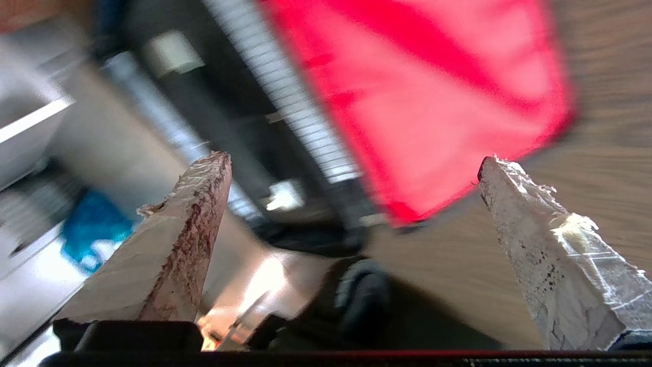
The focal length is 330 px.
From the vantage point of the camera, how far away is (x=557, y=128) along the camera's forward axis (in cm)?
28.8

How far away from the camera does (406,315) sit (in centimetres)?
57.6

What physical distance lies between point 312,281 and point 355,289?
0.590 feet

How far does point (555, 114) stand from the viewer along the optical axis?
28.2 cm

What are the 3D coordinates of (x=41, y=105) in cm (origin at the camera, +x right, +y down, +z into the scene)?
(-56.0, -15.4, 63.6)

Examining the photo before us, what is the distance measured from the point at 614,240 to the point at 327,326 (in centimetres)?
41.2

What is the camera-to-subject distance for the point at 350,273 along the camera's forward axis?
0.609 m

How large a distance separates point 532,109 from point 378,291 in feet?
1.404

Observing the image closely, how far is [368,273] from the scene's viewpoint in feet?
2.000

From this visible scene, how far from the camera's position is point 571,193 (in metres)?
0.320

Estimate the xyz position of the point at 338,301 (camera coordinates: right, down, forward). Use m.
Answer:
(0.020, 0.204, 0.572)

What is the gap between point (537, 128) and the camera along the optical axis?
29.7 cm

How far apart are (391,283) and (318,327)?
15.3 centimetres

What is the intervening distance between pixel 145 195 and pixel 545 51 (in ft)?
3.486

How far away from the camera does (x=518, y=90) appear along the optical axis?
11.05 inches

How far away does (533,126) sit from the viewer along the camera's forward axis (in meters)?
0.297

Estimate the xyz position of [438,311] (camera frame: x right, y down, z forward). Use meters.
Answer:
(0.194, 0.222, 0.574)
